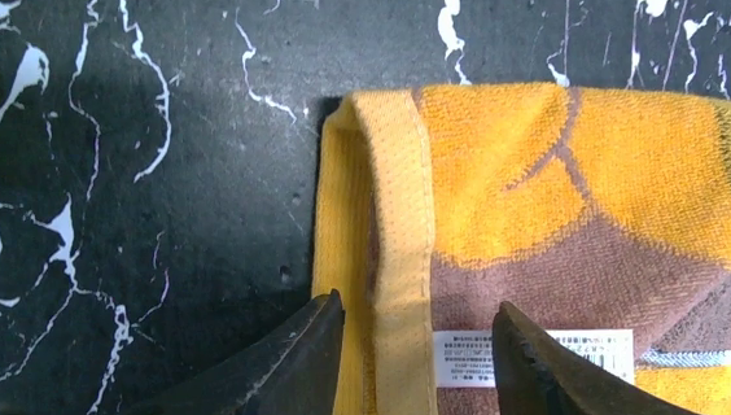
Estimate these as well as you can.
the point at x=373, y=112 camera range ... 13.6 cm
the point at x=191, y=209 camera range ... 14.2 cm
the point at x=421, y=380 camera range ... 14.5 cm
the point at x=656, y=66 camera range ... 18.2 cm
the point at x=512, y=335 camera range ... 11.4 cm
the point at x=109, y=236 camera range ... 13.7 cm
